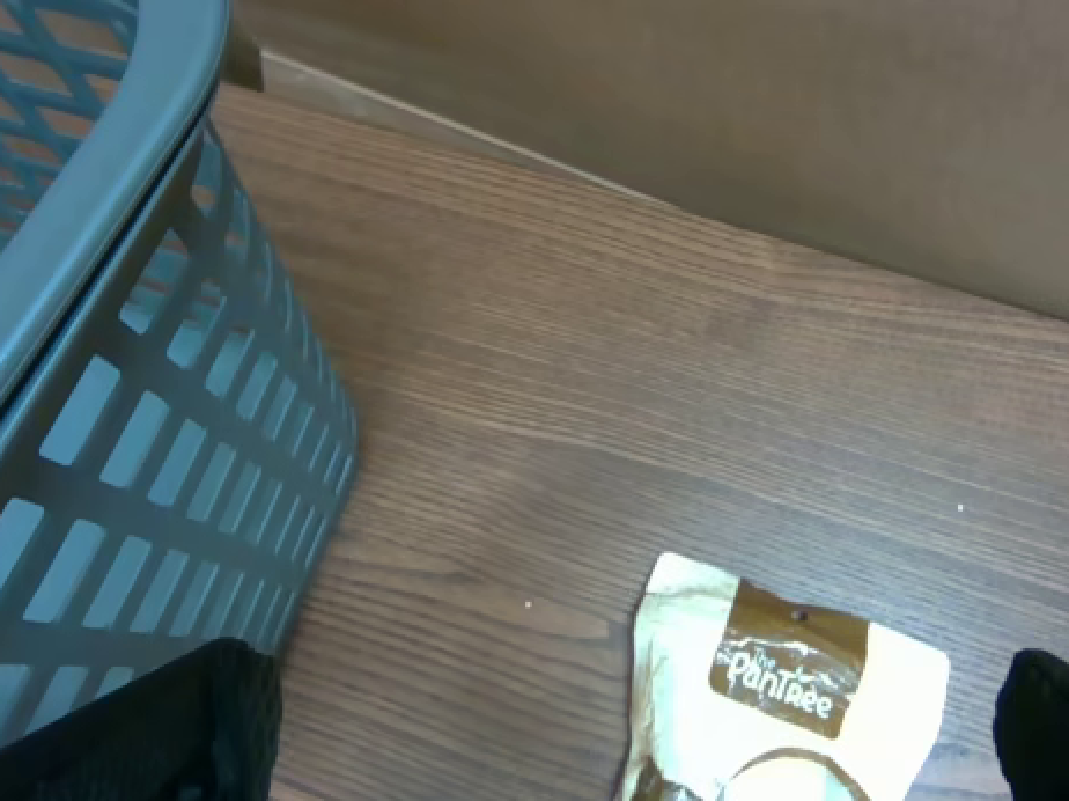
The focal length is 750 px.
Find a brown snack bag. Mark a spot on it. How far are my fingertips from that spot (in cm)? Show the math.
Where the fingertips would meet: pixel (622, 684), depth ≈ 9.5 cm
Brown snack bag: pixel (790, 695), depth ≈ 35.7 cm
Ahead = object depth − fingertip depth = 35.7 − 9.5 = 26.2 cm
Right of the fingertips ≈ 7.7 cm
Down from the fingertips ≈ 9.8 cm
Distance = √(ahead² + right² + down²) = √(26.2² + 7.7² + 9.8²) = 29.0 cm
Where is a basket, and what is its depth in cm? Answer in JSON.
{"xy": [121, 415], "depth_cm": 18.6}
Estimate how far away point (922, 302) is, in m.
0.461
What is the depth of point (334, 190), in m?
0.485
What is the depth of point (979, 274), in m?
0.459
